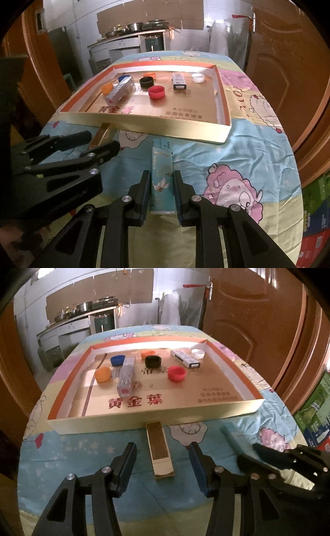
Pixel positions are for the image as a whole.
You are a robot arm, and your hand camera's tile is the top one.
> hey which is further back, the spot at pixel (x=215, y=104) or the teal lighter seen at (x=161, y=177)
the spot at pixel (x=215, y=104)
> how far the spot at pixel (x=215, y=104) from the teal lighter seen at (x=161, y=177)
15.8 cm
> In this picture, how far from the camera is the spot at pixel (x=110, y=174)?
13.8 cm
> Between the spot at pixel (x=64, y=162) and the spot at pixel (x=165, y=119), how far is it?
11.2 cm
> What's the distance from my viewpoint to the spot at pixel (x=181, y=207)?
7.2 cm
